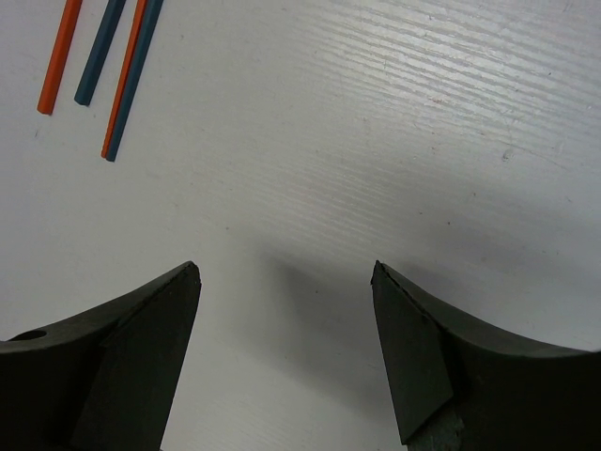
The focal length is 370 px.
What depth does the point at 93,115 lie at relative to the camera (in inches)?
9.35

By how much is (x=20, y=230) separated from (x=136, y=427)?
271 mm

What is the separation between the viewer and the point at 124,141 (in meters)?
0.233

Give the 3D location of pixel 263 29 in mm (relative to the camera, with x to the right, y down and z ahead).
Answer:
(-19, -103, 187)

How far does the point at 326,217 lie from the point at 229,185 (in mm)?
61

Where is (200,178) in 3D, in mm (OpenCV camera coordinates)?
(-60, -32, 220)

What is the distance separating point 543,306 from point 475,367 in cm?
13.7

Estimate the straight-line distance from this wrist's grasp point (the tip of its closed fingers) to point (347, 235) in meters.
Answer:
0.058

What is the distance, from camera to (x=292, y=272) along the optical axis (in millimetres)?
212

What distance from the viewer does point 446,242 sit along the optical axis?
7.05 inches

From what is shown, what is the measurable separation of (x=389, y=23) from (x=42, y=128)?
0.240 m

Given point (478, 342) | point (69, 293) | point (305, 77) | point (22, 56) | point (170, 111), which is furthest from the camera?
point (69, 293)

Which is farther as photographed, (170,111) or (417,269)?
(170,111)

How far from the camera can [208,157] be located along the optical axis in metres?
0.215

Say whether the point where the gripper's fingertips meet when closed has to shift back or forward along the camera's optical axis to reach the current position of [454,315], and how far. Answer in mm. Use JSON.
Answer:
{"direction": "back", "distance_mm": 58}

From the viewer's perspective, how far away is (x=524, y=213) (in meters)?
0.165

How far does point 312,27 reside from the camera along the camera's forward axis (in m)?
0.179

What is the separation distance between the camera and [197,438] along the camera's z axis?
27.0cm

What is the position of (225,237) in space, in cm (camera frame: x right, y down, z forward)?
(-4.5, 0.4, 22.3)

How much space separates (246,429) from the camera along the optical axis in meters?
0.251

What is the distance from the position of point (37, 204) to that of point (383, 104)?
26.2 centimetres

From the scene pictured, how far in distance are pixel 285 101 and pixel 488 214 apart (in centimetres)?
11.5

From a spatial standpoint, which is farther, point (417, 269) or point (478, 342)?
point (417, 269)

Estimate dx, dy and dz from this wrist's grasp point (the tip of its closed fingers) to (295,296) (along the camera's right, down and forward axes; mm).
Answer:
(3, 21, 65)

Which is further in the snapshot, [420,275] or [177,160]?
[177,160]

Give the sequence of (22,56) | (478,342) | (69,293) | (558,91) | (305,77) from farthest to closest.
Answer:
(69,293)
(22,56)
(305,77)
(558,91)
(478,342)

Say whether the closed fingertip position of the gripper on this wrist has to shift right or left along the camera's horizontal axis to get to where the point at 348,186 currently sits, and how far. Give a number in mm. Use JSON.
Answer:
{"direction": "right", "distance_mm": 31}
